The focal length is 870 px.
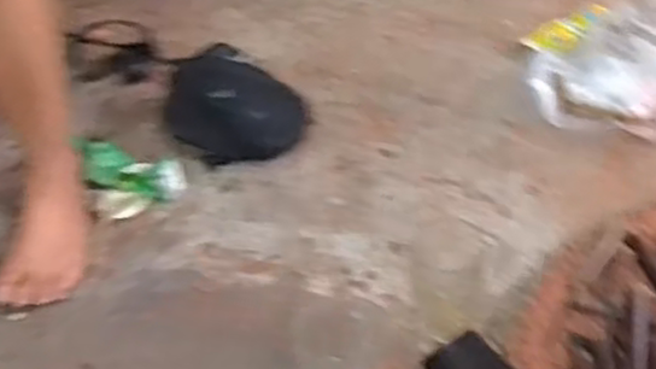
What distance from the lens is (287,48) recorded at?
1.324m

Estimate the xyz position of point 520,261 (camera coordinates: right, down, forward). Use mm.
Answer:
(214, 85, 941)

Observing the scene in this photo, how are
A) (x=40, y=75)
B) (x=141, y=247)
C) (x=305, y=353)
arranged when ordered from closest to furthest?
(x=305, y=353), (x=40, y=75), (x=141, y=247)

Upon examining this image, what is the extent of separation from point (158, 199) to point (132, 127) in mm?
170

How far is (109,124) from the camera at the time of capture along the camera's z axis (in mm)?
1225

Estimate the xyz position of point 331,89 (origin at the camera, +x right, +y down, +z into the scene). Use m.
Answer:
(0.008, -0.132, 1.238)

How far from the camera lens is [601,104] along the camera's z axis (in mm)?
1106

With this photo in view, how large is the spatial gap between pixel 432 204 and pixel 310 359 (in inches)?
12.12

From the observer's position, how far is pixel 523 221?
3.302 ft

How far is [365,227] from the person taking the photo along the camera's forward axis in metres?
1.035

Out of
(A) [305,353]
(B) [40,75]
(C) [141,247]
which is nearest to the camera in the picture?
(A) [305,353]

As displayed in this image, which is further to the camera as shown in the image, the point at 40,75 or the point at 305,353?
the point at 40,75

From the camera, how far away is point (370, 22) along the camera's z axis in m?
1.367

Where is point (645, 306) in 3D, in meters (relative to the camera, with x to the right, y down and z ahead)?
(0.324, 0.125, 0.844)

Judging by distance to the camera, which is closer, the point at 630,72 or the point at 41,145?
the point at 41,145

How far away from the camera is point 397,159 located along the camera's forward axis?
3.704 feet

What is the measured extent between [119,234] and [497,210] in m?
0.446

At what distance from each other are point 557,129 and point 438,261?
0.342 metres

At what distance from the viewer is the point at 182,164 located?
3.707 ft

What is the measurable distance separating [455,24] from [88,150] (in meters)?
0.574

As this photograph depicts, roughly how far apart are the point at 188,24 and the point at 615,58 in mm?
665

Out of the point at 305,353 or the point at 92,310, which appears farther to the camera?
the point at 92,310

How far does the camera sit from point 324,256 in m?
1.002
